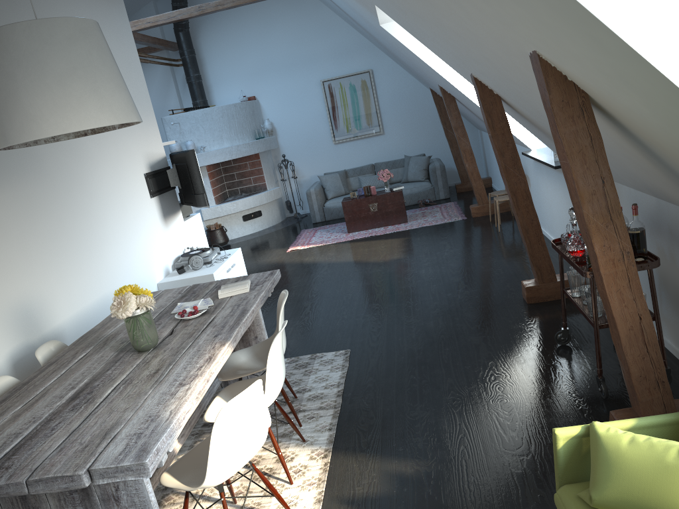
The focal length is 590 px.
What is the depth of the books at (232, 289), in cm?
398.1
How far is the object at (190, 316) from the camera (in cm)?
361.6
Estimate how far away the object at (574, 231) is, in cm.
340.0
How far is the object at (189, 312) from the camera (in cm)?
360.6
